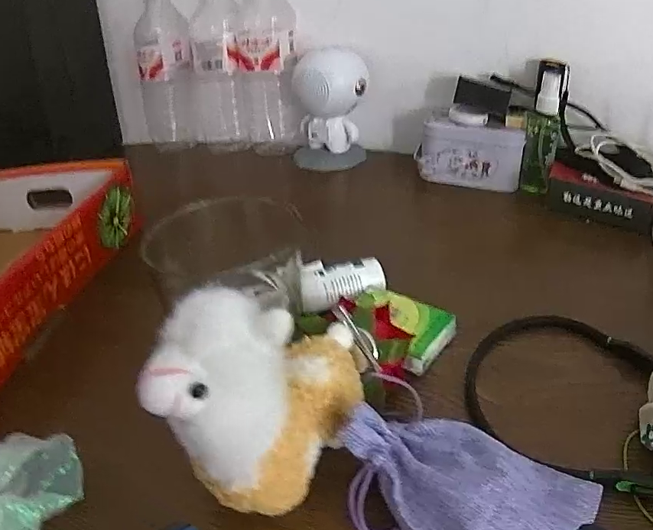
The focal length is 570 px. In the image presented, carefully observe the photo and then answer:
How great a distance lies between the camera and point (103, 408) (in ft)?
1.10

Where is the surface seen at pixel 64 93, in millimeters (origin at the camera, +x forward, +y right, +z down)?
(649, -331, -233)

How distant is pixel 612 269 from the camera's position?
0.43m

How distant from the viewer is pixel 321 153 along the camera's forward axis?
633 millimetres

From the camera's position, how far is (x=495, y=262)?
44.7 centimetres

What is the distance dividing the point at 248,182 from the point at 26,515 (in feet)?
1.40

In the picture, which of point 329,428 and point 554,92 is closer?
point 329,428

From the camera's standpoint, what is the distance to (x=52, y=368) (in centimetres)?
37.3

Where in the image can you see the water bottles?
[219,64]

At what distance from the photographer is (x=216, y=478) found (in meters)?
0.23

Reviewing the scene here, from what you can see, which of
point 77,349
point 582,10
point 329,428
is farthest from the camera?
point 582,10

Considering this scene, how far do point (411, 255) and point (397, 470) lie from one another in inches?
9.53

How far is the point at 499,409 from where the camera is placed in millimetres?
312

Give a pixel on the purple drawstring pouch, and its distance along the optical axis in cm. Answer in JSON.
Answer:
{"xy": [464, 492], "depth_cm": 22.1}

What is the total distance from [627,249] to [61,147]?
2.139 feet

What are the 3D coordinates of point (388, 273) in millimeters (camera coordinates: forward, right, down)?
(439, 48, 6)

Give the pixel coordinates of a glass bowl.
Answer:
(227, 255)

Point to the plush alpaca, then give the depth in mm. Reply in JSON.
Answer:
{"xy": [250, 408], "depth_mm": 216}

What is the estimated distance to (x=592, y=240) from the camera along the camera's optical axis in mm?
475

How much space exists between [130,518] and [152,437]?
57 millimetres

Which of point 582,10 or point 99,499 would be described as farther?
point 582,10
